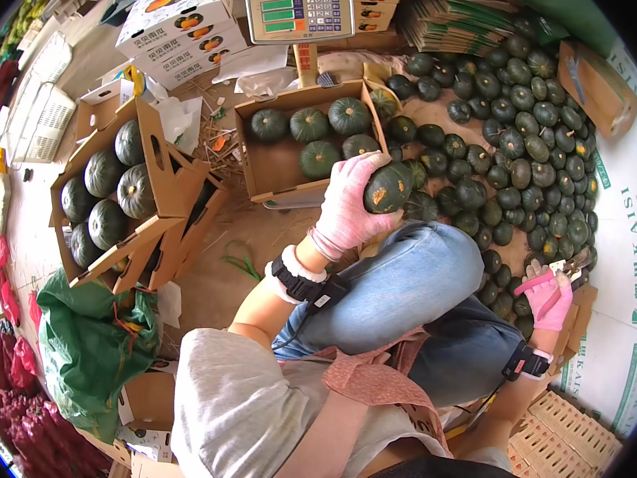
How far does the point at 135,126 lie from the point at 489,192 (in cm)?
101.4

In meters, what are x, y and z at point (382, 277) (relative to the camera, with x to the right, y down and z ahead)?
(0.090, 0.053, 0.329)

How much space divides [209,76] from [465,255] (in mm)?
928

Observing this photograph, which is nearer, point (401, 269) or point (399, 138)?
point (401, 269)

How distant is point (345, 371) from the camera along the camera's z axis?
241mm

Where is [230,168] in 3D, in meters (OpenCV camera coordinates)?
(-0.275, -0.223, 0.711)

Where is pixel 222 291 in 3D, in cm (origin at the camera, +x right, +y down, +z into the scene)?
(-31.1, 17.2, 73.6)

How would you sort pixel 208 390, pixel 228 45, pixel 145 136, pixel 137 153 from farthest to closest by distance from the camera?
pixel 228 45, pixel 137 153, pixel 145 136, pixel 208 390

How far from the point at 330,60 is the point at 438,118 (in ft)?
1.319

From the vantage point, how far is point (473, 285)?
0.922ft

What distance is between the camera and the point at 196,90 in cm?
68.8

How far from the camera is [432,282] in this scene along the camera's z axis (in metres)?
0.287

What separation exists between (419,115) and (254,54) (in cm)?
62.5

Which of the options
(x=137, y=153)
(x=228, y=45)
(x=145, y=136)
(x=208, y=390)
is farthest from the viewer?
(x=228, y=45)

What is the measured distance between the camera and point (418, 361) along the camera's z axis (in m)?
0.423

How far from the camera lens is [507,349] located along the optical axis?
322 mm

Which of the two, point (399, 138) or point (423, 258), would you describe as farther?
point (399, 138)

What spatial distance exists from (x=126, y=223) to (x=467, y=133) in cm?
101.8

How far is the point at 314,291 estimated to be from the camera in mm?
349

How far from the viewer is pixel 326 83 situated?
2.003ft

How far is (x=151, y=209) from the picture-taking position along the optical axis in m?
0.338

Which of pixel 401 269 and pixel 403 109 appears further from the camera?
pixel 403 109

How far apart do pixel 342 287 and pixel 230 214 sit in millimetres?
503
